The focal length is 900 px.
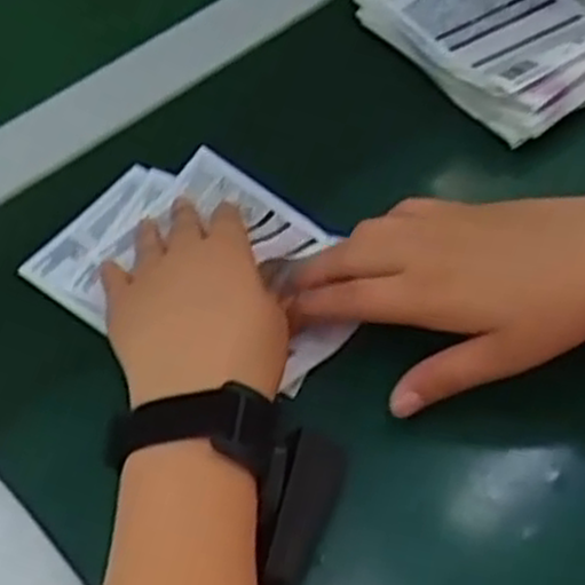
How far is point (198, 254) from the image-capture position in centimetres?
44.0

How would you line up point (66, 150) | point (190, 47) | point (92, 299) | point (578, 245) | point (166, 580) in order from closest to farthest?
point (166, 580), point (578, 245), point (92, 299), point (66, 150), point (190, 47)

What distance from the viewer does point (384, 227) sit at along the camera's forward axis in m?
0.444

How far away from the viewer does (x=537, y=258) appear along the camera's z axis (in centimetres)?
40.5

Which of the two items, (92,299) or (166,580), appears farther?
(92,299)

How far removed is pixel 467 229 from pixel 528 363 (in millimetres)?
67

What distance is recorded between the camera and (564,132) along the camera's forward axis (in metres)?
0.545

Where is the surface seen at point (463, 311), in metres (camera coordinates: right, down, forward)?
(0.076, 0.008, 0.411)

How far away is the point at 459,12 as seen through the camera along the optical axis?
583 millimetres

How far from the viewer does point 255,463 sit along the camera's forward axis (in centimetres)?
36.1

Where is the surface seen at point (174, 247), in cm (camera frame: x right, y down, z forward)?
(-5.9, -2.2, 44.6)

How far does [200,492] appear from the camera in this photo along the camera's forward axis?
35.6 centimetres

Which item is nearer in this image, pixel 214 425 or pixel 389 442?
pixel 214 425

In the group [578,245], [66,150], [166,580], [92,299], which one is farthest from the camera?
[66,150]

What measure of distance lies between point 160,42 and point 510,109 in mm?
245

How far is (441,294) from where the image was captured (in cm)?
41.3

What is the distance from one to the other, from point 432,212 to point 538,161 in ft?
0.428

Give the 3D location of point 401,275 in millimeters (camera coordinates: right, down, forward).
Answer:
(50, -8, 421)

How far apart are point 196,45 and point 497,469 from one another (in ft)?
1.225

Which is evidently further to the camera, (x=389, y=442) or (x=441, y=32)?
(x=441, y=32)

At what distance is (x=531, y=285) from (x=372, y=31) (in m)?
0.258

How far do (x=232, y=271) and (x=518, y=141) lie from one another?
20.4 cm

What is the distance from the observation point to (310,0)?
673mm
